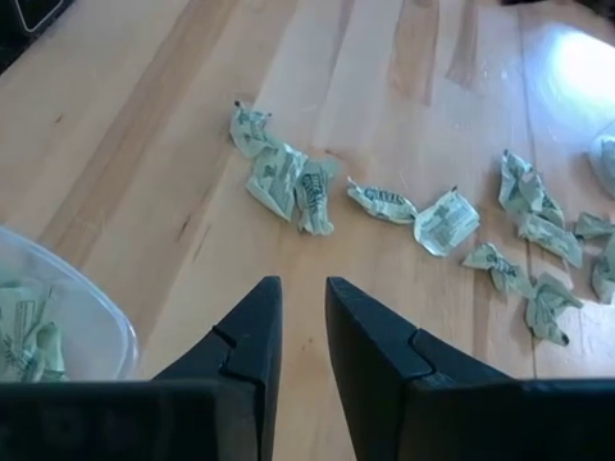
(1) Quick one: the spot at pixel 387,159 or the spot at pixel 372,292, which is farther out from the camera?
Solution: the spot at pixel 387,159
(2) Depth of the spot at pixel 575,251 from the viewer? A rough figure will do.
Solution: around 324 mm
(3) How much distance separates the camera from the spot at pixel 145,361? A rough figure will do.
Solution: around 189 mm
(4) More than 180 mm between the camera and the spot at pixel 406,279?
Solution: yep
(5) depth of the spot at pixel 73,110
A rough figure will do.
Solution: around 233 mm
(6) What distance separates the spot at pixel 5,260 from the camera? A rough figure will do.
Solution: around 151 mm
